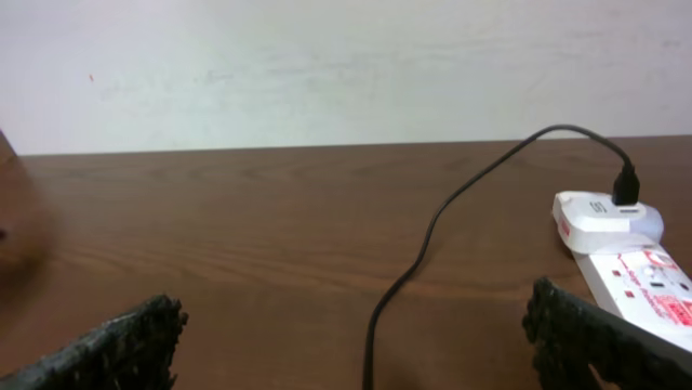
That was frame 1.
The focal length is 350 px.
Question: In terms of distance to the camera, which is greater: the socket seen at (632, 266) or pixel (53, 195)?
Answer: pixel (53, 195)

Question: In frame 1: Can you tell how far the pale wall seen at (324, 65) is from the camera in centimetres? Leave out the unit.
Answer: 57.3

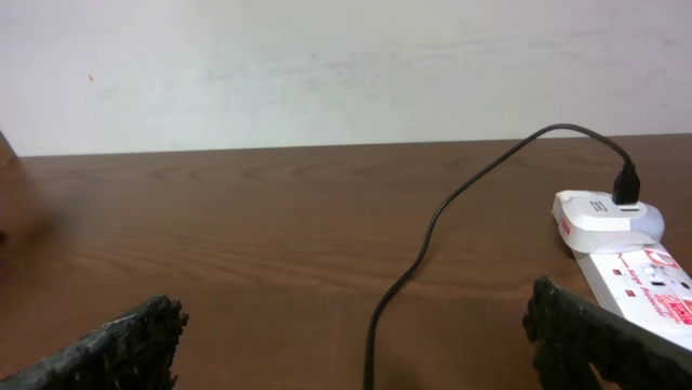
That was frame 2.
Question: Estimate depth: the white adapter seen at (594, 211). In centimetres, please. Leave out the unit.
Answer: 29.3

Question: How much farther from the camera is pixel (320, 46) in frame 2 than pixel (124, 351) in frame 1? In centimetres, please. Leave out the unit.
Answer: 48.5

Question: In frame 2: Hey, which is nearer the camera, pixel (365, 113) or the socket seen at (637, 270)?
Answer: socket seen at (637, 270)

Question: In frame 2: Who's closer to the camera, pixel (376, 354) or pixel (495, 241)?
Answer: pixel (376, 354)

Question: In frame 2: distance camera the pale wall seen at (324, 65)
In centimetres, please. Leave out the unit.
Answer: 57.3

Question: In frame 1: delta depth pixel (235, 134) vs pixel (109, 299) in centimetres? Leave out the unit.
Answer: 31.3

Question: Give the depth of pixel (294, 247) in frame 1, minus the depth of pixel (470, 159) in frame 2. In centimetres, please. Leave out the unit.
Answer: -12.0

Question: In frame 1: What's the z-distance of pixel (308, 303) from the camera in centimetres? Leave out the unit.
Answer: 32.9

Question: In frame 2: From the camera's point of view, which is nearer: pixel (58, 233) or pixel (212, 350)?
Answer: pixel (212, 350)

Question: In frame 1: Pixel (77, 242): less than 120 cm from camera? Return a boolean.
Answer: True

